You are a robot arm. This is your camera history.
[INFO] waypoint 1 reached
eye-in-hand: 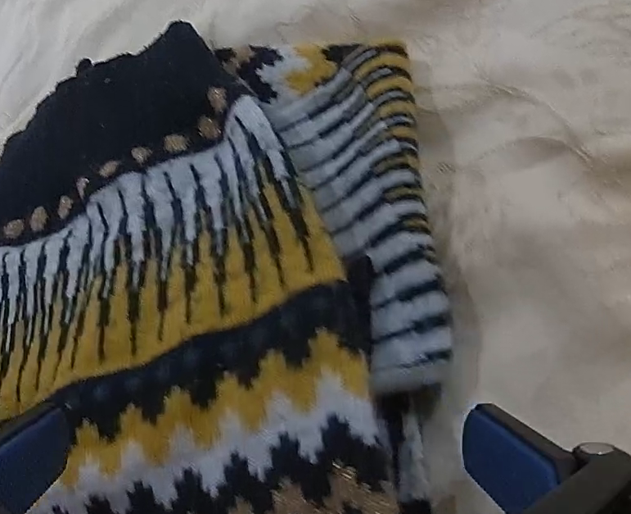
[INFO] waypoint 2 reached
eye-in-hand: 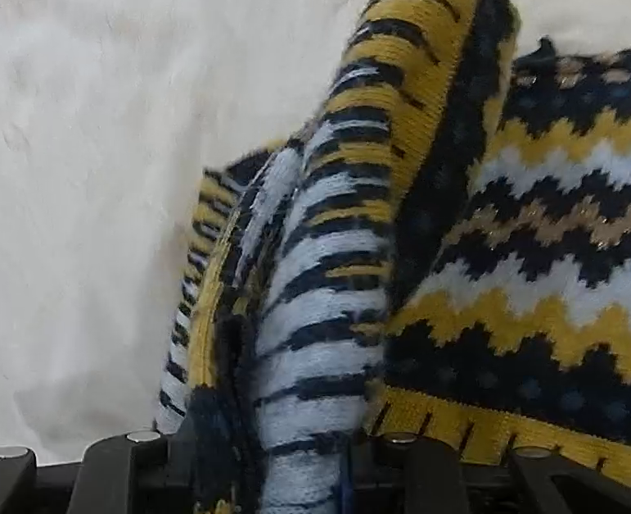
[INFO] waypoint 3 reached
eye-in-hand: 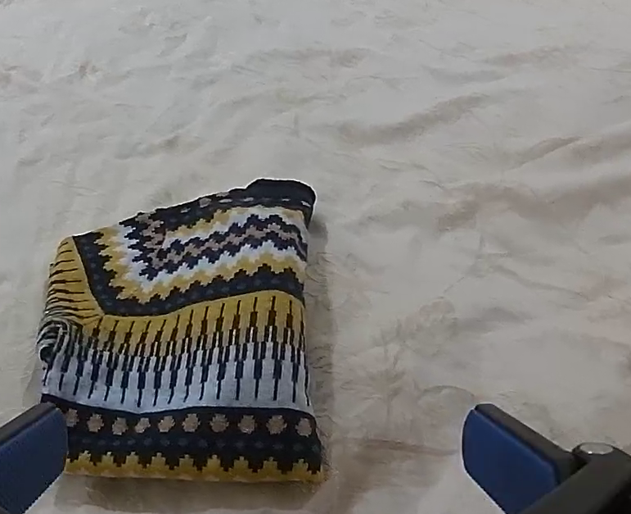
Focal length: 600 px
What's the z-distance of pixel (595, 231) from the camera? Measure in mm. 507
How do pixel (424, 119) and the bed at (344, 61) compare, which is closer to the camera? pixel (424, 119)
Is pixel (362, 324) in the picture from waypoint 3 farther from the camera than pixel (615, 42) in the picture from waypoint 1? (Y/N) Y.
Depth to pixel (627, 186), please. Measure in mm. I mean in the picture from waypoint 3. 532
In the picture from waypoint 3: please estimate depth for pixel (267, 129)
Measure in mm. 663
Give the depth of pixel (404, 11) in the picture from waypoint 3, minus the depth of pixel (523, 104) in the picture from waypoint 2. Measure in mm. 647
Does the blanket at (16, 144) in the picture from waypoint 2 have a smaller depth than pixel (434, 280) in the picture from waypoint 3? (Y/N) Y.
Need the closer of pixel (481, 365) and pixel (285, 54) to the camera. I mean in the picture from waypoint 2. pixel (481, 365)
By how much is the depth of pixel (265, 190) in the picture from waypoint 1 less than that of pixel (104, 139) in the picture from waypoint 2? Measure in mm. 95
